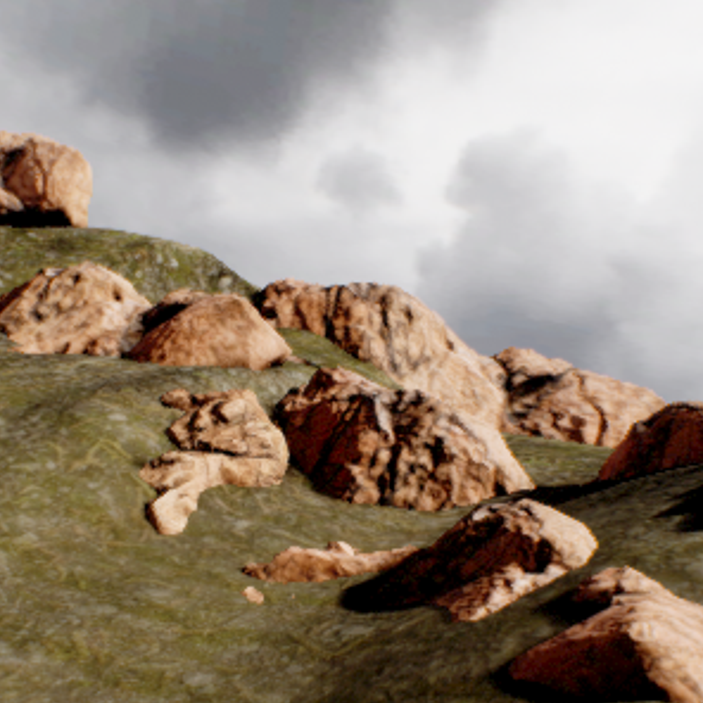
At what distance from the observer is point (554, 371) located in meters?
70.8

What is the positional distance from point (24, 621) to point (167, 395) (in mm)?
17916

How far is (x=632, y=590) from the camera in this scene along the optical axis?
14173mm

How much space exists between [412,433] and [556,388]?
38378mm

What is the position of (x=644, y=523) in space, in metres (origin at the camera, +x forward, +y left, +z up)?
(19.44, -7.32, -4.43)

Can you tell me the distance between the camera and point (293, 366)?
5195 centimetres

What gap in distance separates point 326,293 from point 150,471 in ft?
142

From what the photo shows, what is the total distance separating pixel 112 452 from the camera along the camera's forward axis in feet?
94.5

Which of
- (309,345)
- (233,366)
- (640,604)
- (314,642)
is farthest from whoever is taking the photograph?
(309,345)

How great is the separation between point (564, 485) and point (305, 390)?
14.1m

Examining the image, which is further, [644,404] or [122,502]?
[644,404]

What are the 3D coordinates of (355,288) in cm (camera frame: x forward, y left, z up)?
(7206, -9, 541)

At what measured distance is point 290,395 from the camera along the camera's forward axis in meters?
42.9

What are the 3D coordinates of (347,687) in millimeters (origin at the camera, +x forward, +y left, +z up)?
(13741, 68, -6396)

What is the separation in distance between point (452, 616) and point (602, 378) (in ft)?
188

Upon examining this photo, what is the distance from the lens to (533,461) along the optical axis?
44061 mm

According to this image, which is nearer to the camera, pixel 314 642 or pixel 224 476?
pixel 314 642

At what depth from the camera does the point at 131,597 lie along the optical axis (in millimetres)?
19558

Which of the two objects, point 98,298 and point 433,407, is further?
point 98,298

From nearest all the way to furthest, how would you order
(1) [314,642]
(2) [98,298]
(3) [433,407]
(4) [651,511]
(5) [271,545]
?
(1) [314,642] < (4) [651,511] < (5) [271,545] < (3) [433,407] < (2) [98,298]

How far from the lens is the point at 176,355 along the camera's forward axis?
1711 inches

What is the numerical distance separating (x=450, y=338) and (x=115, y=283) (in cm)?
3179

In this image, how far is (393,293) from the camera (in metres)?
71.1
